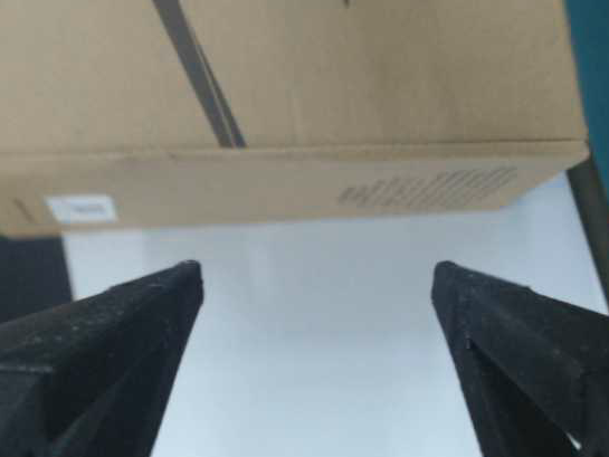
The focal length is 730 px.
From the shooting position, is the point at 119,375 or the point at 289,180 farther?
the point at 289,180

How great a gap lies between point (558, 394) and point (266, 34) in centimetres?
17.7

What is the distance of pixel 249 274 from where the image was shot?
312 millimetres

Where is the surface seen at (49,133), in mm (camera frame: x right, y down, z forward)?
(-77, -29, 222)

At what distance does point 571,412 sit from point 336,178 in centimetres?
17.6

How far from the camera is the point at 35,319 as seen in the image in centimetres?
11.0

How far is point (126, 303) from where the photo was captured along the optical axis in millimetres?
120

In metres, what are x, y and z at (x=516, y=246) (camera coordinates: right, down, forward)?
(0.099, 0.008, 0.338)

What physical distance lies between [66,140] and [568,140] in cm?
17.0

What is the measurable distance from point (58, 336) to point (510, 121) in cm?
19.3

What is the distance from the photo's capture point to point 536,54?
26.2 cm

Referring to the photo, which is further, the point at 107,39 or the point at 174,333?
the point at 107,39

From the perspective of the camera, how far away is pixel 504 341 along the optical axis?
11.3cm

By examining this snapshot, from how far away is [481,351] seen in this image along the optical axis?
5.13 inches

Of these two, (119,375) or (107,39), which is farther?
(107,39)

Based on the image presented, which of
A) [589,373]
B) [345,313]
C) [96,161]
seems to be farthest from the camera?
[345,313]

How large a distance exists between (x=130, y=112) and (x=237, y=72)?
0.121ft

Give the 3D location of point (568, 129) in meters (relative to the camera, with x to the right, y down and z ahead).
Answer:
(0.094, -0.035, 0.258)

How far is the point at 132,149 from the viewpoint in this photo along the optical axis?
226 mm

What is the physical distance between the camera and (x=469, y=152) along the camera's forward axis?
249 millimetres

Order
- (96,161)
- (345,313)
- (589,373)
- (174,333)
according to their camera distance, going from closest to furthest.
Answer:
(589,373), (174,333), (96,161), (345,313)

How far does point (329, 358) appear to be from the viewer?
0.31 metres

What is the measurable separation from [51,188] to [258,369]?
11.5 cm
